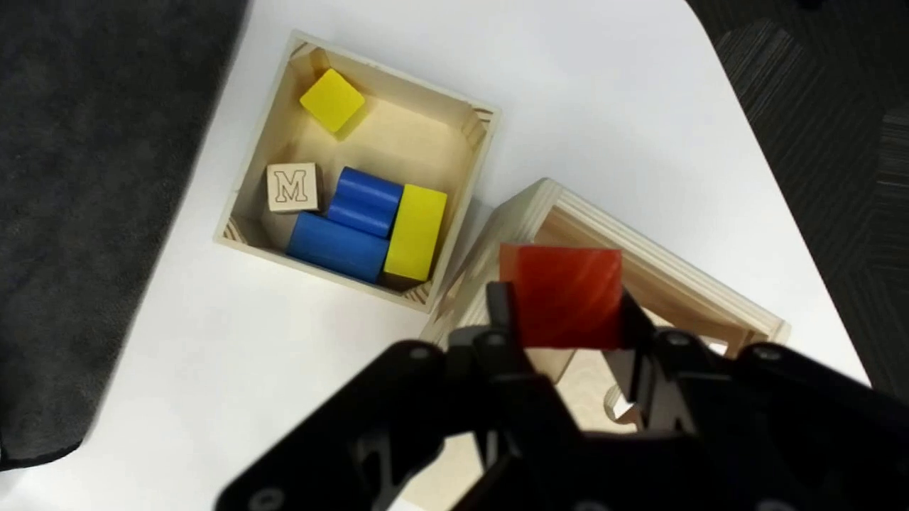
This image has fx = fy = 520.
Tell me how wide the red block is.
Answer: 31 mm
